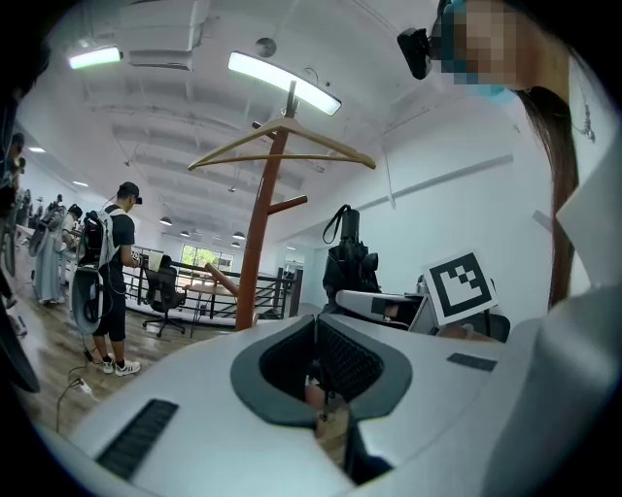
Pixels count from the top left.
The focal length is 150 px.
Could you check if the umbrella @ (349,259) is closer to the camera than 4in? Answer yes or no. No.
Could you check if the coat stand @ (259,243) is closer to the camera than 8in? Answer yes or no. No.
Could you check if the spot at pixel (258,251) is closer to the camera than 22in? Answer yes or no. Yes.
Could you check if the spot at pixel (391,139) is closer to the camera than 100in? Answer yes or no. Yes.
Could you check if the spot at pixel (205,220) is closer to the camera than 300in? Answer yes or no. Yes.
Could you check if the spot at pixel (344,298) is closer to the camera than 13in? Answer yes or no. Yes.
